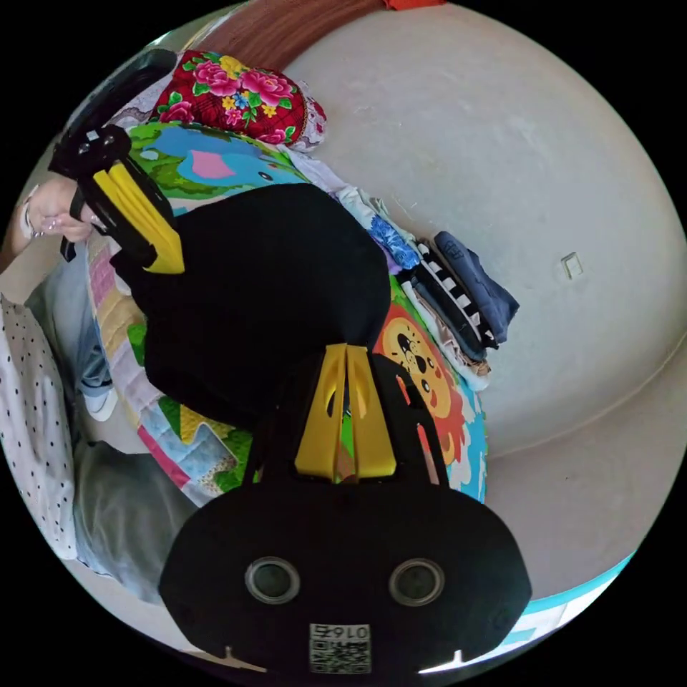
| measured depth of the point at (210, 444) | 17.5 centimetres. |
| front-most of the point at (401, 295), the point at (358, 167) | The point at (401, 295). |
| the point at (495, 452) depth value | 147.5 centimetres. |
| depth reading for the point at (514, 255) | 84.9 centimetres. |
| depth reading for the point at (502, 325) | 66.0 centimetres. |
